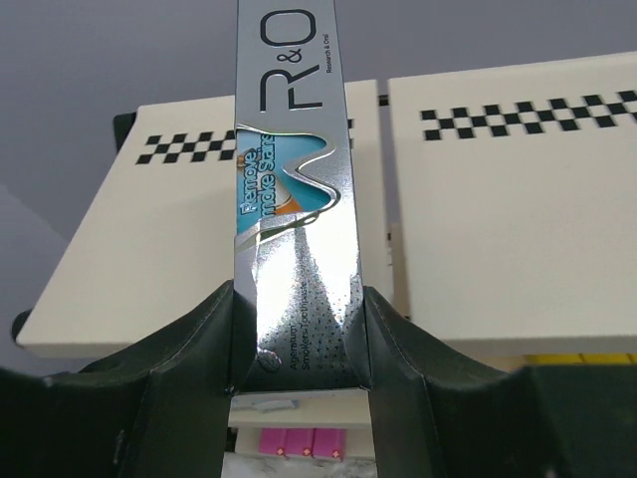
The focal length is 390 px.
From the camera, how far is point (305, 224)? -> The camera is 5.7 in from point (305, 224).
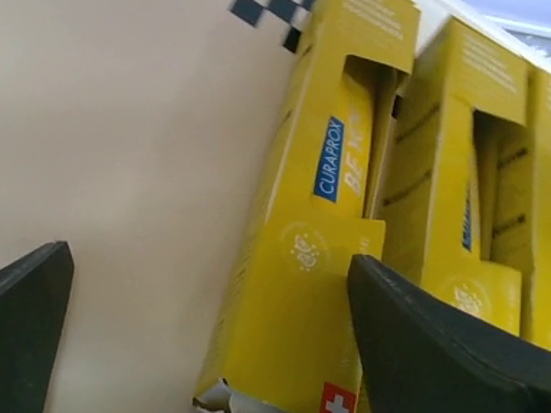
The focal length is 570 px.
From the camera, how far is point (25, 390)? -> The camera is 4.6 in from point (25, 390).
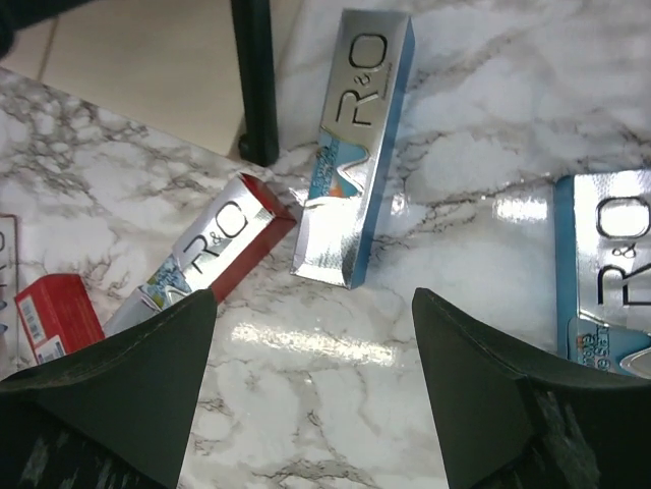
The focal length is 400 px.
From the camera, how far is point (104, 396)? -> The camera is 3.0 in from point (104, 396).
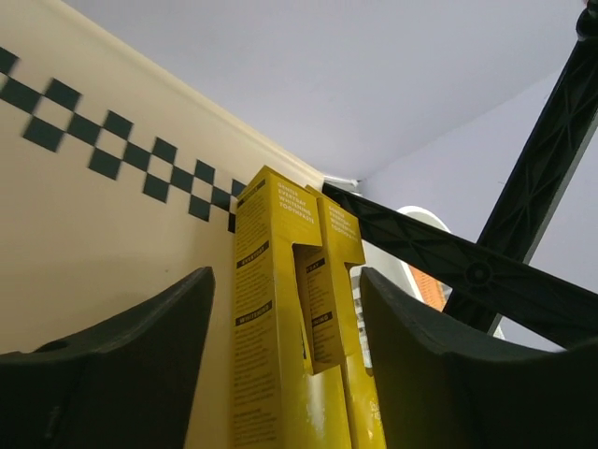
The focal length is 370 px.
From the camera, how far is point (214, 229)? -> The camera is 7.6 in from point (214, 229).
